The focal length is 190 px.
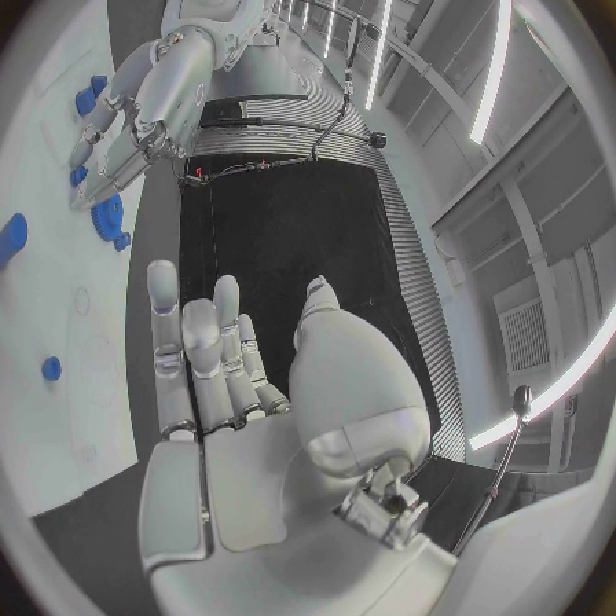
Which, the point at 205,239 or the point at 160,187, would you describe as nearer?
the point at 160,187

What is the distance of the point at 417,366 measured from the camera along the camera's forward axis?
115.4 cm

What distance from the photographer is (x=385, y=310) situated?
45.21 inches

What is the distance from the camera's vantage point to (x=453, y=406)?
139.5 cm

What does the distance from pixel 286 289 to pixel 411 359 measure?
0.909m

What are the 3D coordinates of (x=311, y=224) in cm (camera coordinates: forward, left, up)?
(106.5, -2.2, 39.7)

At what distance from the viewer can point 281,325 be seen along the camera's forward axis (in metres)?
0.910

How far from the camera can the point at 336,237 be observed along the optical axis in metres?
1.112

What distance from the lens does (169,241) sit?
41.1 centimetres

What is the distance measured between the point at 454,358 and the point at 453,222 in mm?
1191

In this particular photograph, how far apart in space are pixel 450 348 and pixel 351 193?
4.917 ft

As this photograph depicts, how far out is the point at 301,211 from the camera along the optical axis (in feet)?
3.473

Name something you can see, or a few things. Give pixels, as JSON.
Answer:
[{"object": "gear", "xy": [109, 219]}]

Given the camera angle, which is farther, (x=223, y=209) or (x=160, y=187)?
(x=223, y=209)

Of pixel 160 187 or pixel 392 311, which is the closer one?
pixel 160 187

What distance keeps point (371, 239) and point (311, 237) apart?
0.460 m

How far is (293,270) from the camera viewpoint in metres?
0.981

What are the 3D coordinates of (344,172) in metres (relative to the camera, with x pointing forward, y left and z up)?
(1.246, -0.282, 0.816)
